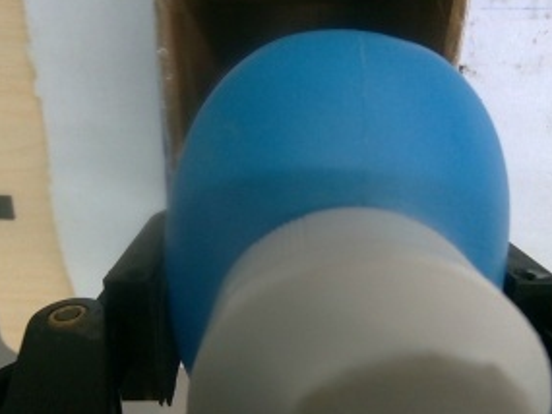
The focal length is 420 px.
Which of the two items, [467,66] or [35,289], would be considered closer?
[467,66]

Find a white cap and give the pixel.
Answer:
[370,329]

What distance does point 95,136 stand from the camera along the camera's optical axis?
0.319 metres

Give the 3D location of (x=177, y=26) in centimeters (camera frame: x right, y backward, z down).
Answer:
(-3.5, -14.7, -6.4)

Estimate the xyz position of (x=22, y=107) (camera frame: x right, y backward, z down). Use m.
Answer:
(-0.196, -0.318, -0.077)

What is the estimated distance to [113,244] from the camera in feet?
1.143

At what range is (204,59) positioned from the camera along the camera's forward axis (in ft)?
0.700

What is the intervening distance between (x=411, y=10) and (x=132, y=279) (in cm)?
15.7

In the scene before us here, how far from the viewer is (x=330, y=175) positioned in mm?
80

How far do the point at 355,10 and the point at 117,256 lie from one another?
264mm

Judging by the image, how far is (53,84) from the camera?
30.6 cm

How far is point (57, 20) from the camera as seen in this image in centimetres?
29.2

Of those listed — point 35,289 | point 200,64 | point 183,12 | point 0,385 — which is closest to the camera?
point 0,385

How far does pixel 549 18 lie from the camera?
11.41 inches

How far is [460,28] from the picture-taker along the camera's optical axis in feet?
0.460

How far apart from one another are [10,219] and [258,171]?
34.9cm

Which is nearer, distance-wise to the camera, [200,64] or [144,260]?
[144,260]

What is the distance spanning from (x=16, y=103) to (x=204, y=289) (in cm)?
31.1
